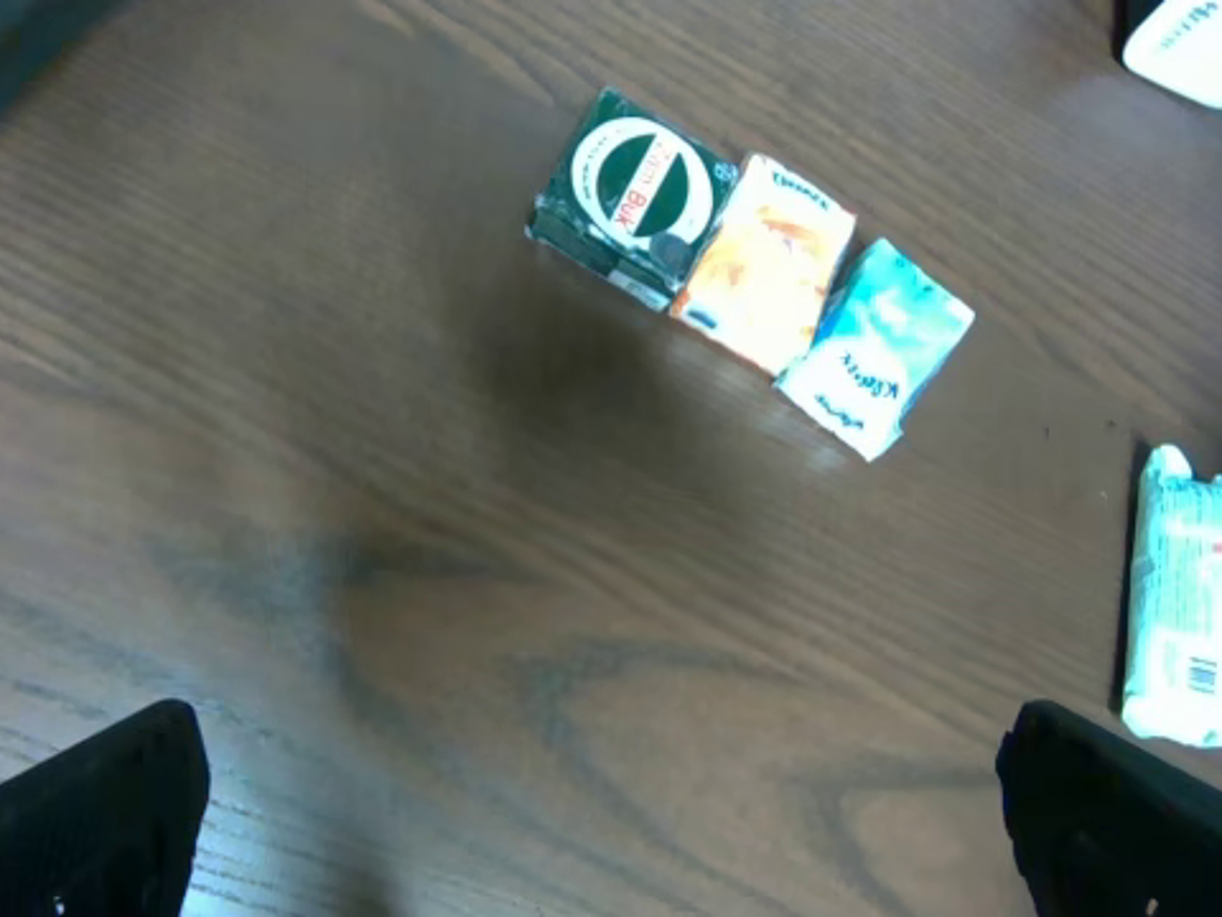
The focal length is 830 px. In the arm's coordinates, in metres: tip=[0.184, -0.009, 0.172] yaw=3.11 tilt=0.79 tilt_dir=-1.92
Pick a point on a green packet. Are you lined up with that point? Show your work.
Green packet: pixel (627, 205)
Where the gripper would land if it went straight down: (422, 718)
Gap right in the picture ≈ 0.059 m
Gap up in the picture ≈ 0.182 m
Picture right, in the arm's axes = (cos(yaw), sin(yaw)) = (cos(3.11), sin(3.11)) = (-1.000, 0.032)
Picture up, in the arm's axes = (-sin(yaw), cos(yaw)) = (-0.032, -1.000)
Move = gap right × picture right + gap up × picture up = 0.059 × (-1.000, 0.032) + 0.182 × (-0.032, -1.000) = (-0.065, -0.180) m
Target = tip + move = (0.184, -0.009) + (-0.065, -0.180) = (0.119, -0.189) m
Length of the move = √((-0.065)² + (-0.180)²) = 0.191 m
Lined up (within 0.02 m)? 0.191 ≥ 0.02, so no
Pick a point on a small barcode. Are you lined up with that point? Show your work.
Small barcode: pixel (1205, 671)
Where the gripper would land if it went straight down: (422, 718)
Gap right in the picture ≈ 0.320 m
Gap up in the picture ≈ 0.019 m
Picture right, in the arm's axes = (cos(yaw), sin(yaw)) = (cos(3.11), sin(3.11)) = (-1.000, 0.032)
Picture up, in the arm's axes = (-sin(yaw), cos(yaw)) = (-0.032, -1.000)
Move = gap right × picture right + gap up × picture up = 0.320 × (-1.000, 0.032) + 0.019 × (-0.032, -1.000) = (-0.321, -0.009) m
Target = tip + move = (0.184, -0.009) + (-0.321, -0.009) = (-0.137, -0.018) m
Length of the move = √((-0.321)² + (-0.009)²) = 0.321 m
Lined up (within 0.02 m)? 0.321 ≥ 0.02, so no
